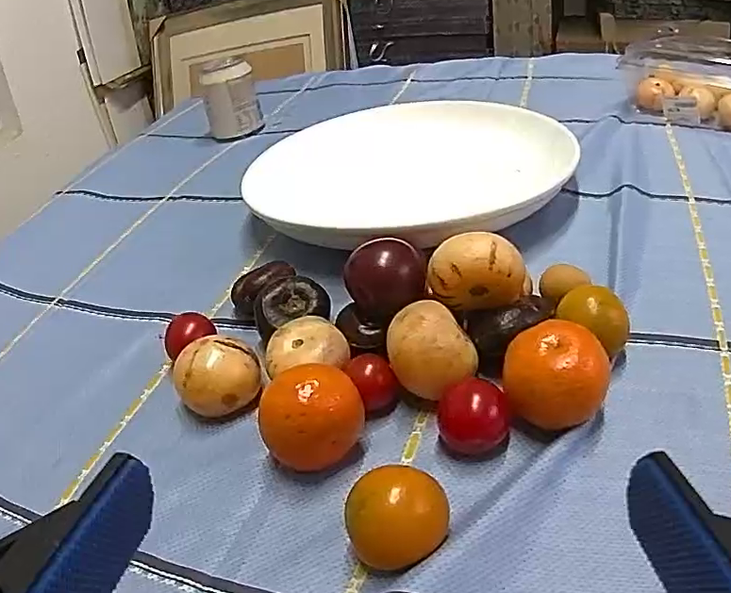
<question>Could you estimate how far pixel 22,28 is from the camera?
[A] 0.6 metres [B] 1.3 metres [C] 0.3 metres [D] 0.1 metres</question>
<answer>[B]</answer>
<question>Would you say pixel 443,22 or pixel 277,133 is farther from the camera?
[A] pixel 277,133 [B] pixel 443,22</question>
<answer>[B]</answer>
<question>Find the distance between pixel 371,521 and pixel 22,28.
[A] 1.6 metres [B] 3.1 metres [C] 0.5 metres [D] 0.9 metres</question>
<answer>[A]</answer>
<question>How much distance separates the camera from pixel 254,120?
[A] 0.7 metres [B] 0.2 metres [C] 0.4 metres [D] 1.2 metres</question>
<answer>[A]</answer>
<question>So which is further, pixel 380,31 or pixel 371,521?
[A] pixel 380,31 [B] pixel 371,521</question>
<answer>[A]</answer>
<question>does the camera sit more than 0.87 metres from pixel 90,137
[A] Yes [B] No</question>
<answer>[A]</answer>
